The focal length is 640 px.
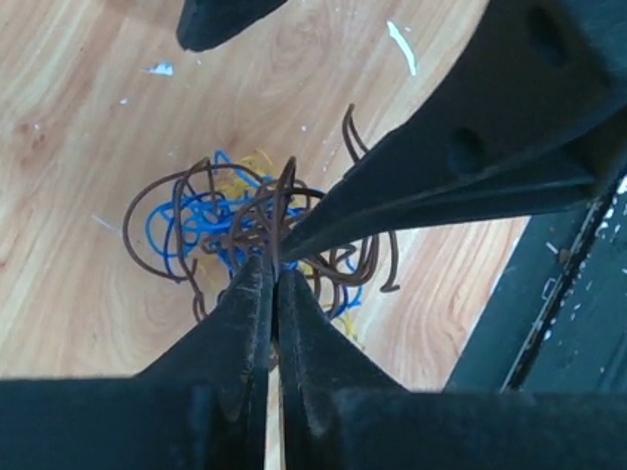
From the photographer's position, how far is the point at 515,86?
8.5cm

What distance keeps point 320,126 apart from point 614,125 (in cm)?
26.9

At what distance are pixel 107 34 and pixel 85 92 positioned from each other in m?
0.04

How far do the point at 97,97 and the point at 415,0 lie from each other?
0.19m

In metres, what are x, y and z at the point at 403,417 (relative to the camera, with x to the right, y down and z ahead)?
(0.005, 0.009, 0.034)

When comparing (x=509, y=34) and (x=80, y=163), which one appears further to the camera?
(x=80, y=163)

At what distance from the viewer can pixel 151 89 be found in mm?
354

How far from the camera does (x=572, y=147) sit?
0.13 metres

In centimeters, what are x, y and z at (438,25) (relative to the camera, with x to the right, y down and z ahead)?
(7.1, -12.0, 36.5)

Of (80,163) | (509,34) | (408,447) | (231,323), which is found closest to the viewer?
(408,447)

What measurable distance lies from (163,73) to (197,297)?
128 mm

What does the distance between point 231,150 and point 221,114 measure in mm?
21

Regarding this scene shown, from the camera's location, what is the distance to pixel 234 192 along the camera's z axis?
359mm

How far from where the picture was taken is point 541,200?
15.5 centimetres

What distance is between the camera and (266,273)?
0.13 metres

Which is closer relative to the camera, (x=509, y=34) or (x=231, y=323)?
(x=509, y=34)

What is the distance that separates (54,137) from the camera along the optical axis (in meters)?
0.35

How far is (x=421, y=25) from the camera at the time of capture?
36.4 centimetres

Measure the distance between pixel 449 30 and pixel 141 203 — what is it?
202 millimetres

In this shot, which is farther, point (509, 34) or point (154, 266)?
point (154, 266)

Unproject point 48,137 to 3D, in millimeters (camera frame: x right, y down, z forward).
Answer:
(-150, -55, 350)

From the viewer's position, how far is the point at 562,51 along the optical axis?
0.07 meters

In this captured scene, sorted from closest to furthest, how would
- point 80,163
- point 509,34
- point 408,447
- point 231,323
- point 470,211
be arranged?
1. point 408,447
2. point 509,34
3. point 231,323
4. point 470,211
5. point 80,163
